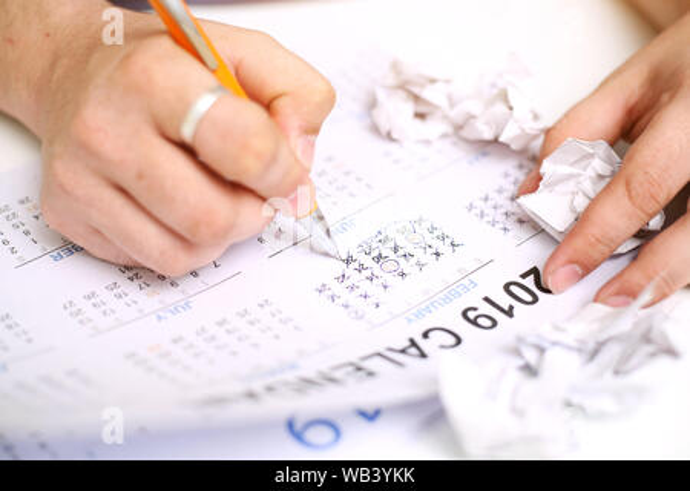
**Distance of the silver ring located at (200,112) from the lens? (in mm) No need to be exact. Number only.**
310

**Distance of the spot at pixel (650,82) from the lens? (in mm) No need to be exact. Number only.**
407

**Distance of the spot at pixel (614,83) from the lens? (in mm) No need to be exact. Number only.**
412

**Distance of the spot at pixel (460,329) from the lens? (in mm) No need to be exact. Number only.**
346

